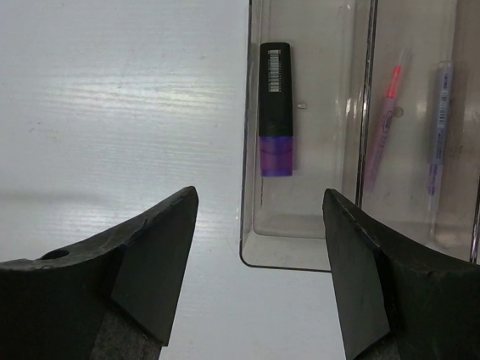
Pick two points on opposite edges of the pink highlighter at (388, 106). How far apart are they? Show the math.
True span ≈ 11.7 cm
Opposite edges: (366, 190), (403, 50)
Apparent span = √((403 − 366)² + (190 − 50)²) = 145 px
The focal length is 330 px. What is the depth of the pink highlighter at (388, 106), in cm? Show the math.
Depth = focal length × true span ÷ apparent span = 330 × 11.7 ÷ 145 = 26.6 cm
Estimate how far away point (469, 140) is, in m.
0.240
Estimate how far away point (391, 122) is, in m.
0.273
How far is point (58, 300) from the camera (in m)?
0.055
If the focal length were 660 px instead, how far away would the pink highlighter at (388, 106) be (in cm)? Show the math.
Depth = focal length × true span ÷ apparent span = 660 × 11.7 ÷ 145 = 53.3 cm
